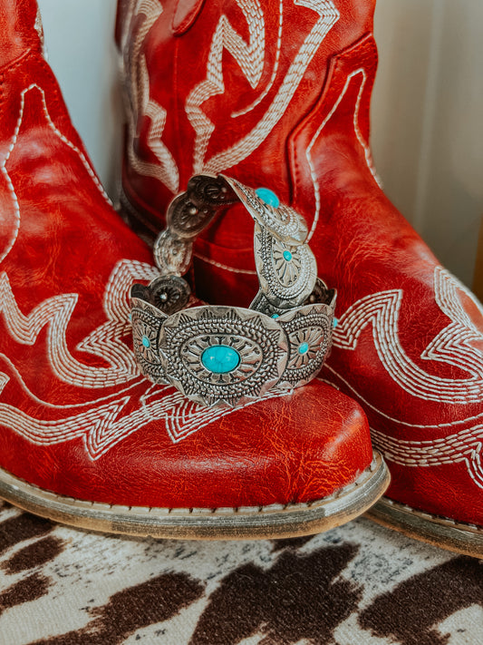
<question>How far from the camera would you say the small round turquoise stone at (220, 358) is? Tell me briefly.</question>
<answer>Looks like 339 millimetres.</answer>
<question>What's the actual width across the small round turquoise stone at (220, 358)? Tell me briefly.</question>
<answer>Probably around 13 millimetres.</answer>
